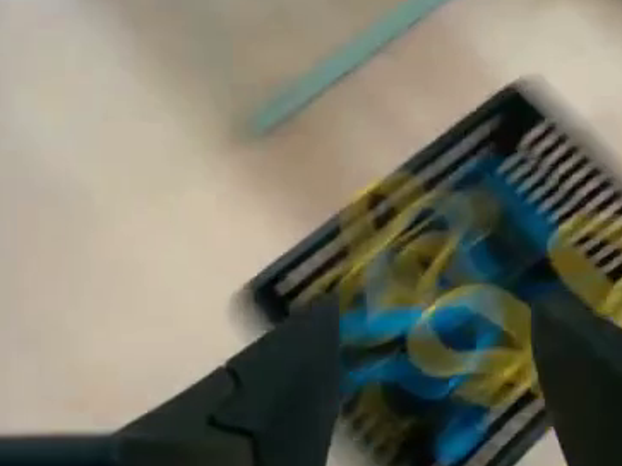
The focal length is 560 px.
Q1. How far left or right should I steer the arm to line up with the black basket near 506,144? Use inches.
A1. Right: 1.7 in

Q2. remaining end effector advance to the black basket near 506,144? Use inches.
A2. 6.3 in

